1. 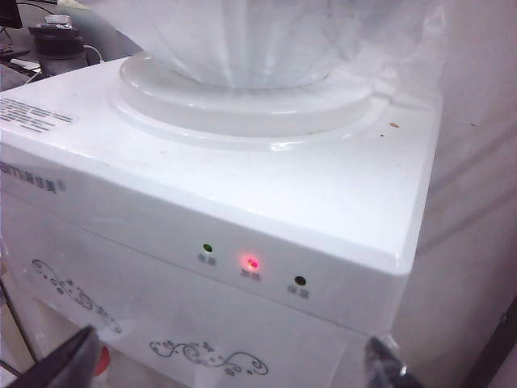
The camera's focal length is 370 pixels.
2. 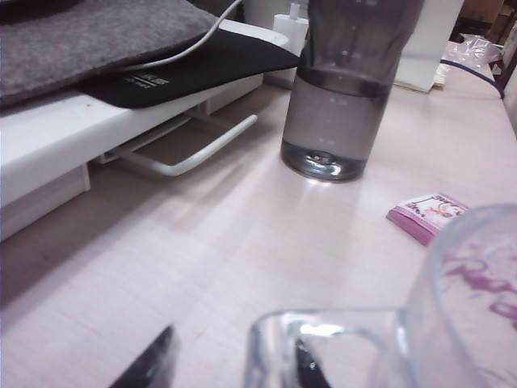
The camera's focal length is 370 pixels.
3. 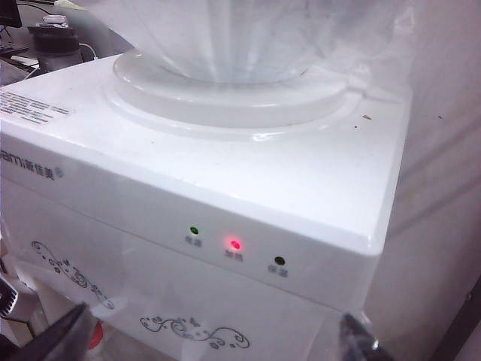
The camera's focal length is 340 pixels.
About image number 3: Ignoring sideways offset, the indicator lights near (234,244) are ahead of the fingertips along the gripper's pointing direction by 6.8 centimetres.
